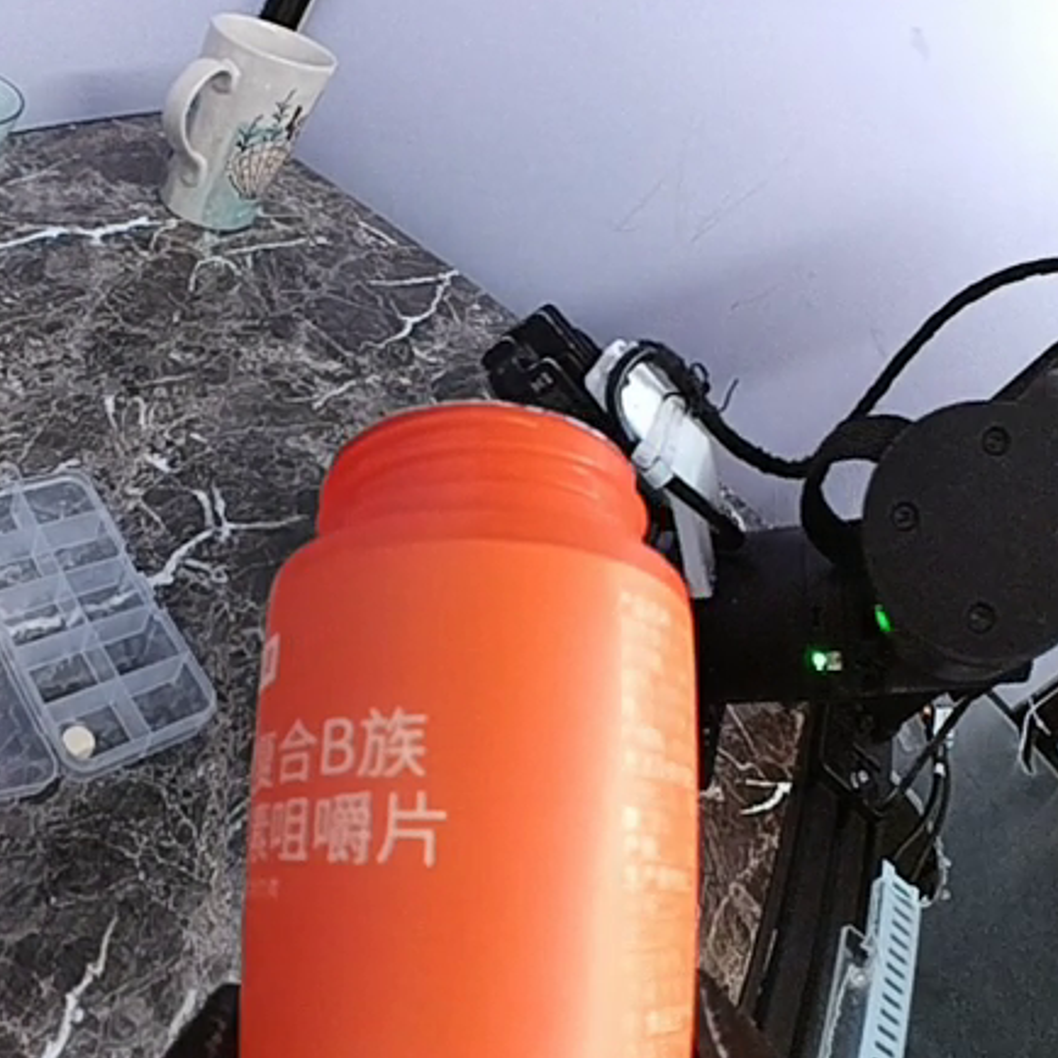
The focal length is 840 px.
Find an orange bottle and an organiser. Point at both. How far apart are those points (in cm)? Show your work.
Orange bottle: pixel (474, 810), depth ≈ 6.8 cm
Organiser: pixel (3, 656), depth ≈ 28.4 cm
Gap in the image plane ≈ 16.9 cm
Depth gap = 28.4 - 6.8 = 21.6 cm
Total distance = sqrt(gap in the image plane^2 + depth gap^2) = sqrt(16.9^2 + 21.6^2) = 27.4 cm
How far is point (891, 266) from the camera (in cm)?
58.5
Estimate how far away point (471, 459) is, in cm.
8.8
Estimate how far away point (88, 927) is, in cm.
24.2
